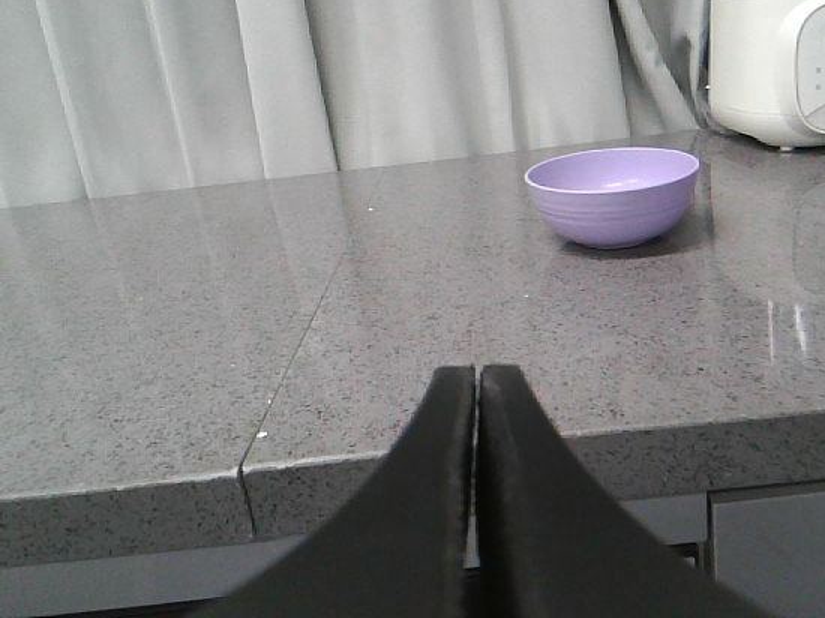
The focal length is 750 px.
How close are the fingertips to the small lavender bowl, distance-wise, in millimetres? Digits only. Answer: 422
